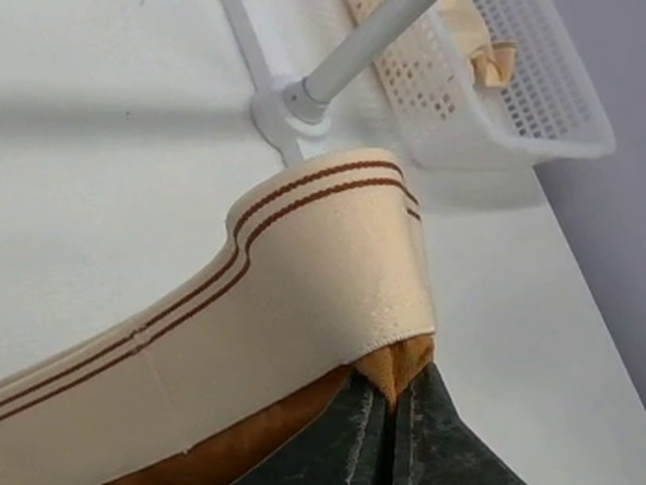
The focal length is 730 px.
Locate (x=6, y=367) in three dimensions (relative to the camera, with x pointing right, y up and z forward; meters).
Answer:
(-0.150, -0.061, 0.367)

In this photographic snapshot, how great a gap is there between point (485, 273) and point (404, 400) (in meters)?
0.57

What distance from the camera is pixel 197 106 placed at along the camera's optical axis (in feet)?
1.73

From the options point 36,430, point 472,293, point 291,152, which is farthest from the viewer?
point 472,293

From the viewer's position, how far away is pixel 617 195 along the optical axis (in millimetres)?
800

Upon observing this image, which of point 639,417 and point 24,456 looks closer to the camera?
point 24,456

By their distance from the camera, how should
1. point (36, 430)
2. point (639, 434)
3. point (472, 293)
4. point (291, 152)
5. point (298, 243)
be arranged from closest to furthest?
point (298, 243)
point (36, 430)
point (291, 152)
point (472, 293)
point (639, 434)

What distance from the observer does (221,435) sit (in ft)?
0.47

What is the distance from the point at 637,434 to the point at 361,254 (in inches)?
27.47

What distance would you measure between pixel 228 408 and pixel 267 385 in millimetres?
10

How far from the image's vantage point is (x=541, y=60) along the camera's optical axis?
785 millimetres

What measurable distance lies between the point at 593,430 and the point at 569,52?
1.311 feet

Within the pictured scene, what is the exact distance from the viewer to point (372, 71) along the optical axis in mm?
689

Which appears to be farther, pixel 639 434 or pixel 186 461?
pixel 639 434

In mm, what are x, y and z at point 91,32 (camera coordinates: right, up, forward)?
(-146, 134, 498)

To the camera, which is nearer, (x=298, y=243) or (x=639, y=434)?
(x=298, y=243)

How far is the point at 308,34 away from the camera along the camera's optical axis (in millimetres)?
650

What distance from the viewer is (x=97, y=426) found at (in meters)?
0.15

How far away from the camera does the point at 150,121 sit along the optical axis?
495mm

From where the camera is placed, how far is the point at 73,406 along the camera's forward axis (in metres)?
0.16

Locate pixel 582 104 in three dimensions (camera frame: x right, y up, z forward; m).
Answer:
(0.278, 0.149, 0.757)

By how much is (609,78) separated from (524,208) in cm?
18.5

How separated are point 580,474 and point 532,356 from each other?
116mm
